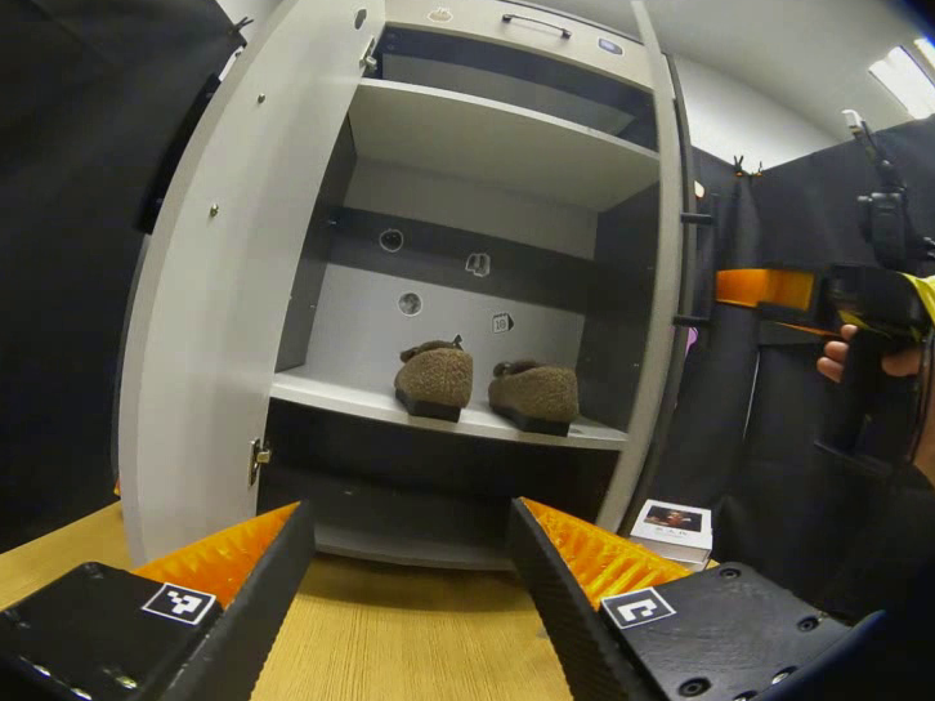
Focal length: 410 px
Operator: would the shoe at pixel (435, 376) be more than 3 cm across
Answer yes or no.
Robot: yes
